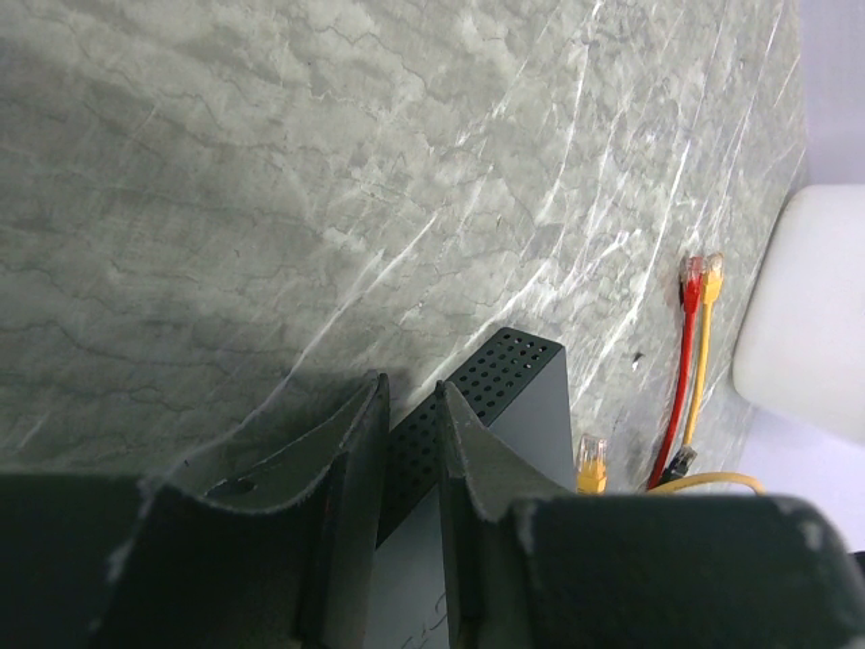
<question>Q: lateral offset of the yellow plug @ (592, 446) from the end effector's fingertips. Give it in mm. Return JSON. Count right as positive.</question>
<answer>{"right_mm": 92}</answer>
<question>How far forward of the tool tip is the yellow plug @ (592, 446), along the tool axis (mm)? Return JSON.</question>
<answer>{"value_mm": 51}</answer>
